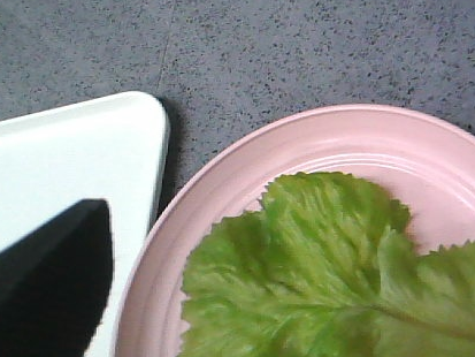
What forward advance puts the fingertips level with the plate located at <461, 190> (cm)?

13

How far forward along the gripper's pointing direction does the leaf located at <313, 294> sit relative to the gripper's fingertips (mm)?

102

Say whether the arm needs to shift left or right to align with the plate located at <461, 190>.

right

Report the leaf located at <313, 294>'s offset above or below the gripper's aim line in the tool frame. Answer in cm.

10 down

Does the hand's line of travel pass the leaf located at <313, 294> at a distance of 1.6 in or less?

No.

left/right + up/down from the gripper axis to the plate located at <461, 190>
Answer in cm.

7 to the right, then 6 down

